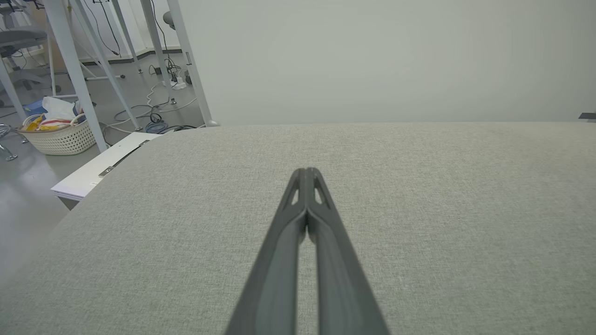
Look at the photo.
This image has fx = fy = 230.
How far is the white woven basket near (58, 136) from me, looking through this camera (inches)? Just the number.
39.0
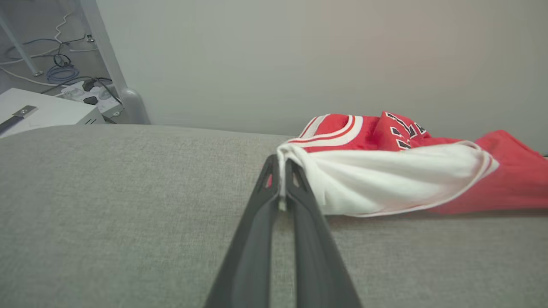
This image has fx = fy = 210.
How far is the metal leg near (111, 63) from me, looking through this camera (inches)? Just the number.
15.4
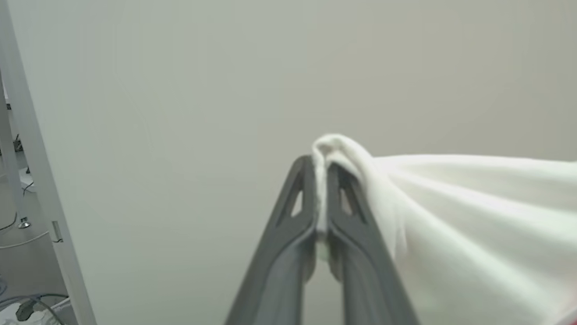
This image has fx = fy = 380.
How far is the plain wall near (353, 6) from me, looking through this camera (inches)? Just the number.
15.5
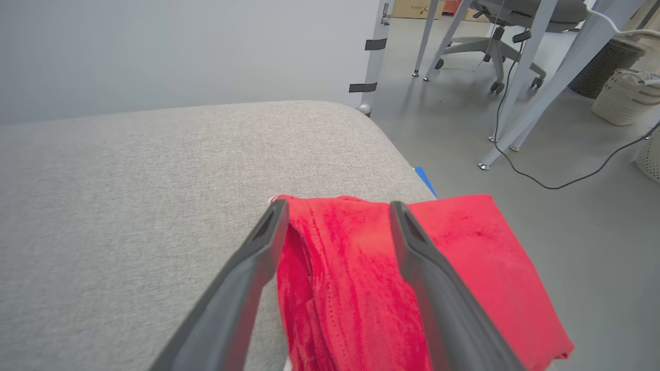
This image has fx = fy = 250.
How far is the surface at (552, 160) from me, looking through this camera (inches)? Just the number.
41.1
